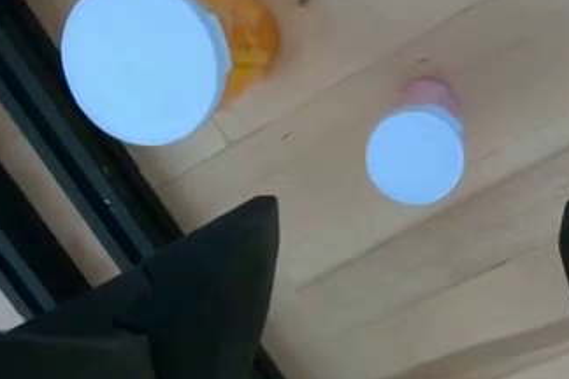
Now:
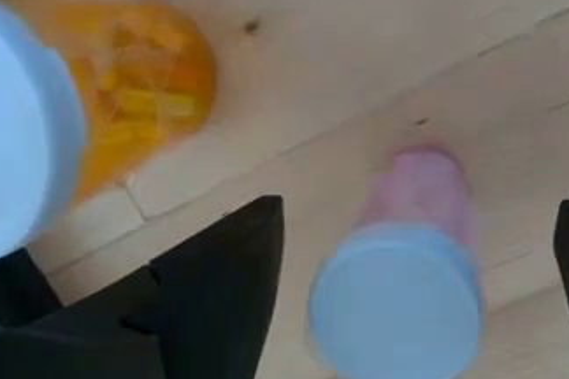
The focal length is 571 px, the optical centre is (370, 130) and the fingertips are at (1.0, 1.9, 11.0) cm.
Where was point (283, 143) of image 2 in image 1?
[328, 80]
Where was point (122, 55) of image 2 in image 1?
[235, 21]
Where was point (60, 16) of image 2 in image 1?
out of view
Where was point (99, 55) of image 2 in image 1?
[227, 21]
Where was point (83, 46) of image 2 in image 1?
[221, 15]
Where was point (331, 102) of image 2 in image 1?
[361, 50]
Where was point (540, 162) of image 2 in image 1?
[505, 84]
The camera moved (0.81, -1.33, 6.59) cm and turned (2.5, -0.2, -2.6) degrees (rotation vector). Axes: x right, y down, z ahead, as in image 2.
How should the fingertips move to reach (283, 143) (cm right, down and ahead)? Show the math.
In image 1: (328, 80)
Lens distortion: small
With the camera's turn undone = (328, 80) rotated by (-2.5, 0.2, 2.6) degrees = (332, 103)
Shift in x = 332 - 283 = 49 px
Pixels from centre = 332 - 370 = -38 px
Depth = (focal length * move right - pixels from centre * move ahead) / shift = (571 * 0.81 - (-38) * 6.59) / 49 = (462.51 - (-250.42)) / 49 = 712.93 / 49 = 14.5 cm
Right of the camera = (x - centre x) * depth / focal length = (283 - 370) * 14.5 / 571 = -2.2 cm
Down from the camera = (y - centre y) * depth / focal length = (143 - 130) * 14.5 / 571 = 0.3 cm
From the fingertips = (right, down, depth) - fingertips = (-2.2, 0.3, 14.5) - (1.0, 1.9, 11.0) = (-3.2, -1.6, 3.5) cm
Between the fingers? no
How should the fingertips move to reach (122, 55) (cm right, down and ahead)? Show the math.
In image 1: (235, 21)
Lens distortion: small
With the camera's turn undone = (235, 21) rotated by (-2.5, 0.2, 2.6) degrees = (243, 41)
Shift in x = 243 - 122 = 121 px
Pixels from centre = 243 - 370 = -127 px
Depth = (focal length * move right - pixels from centre * move ahead) / shift = (571 * 0.81 - (-127) * 6.59) / 121 = (462.51 - (-836.93)) / 121 = 1299.44 / 121 = 10.7 cm
Right of the camera = (x - centre x) * depth / focal length = (122 - 370) * 10.7 / 571 = -4.6 cm
Down from the camera = (y - centre y) * depth / focal length = (55 - 130) * 10.7 / 571 = -1.4 cm
From the fingertips = (right, down, depth) - fingertips = (-4.6, -1.4, 10.7) - (1.0, 1.9, 11.0) = (-5.6, -3.3, -0.3) cm
Between the fingers? no
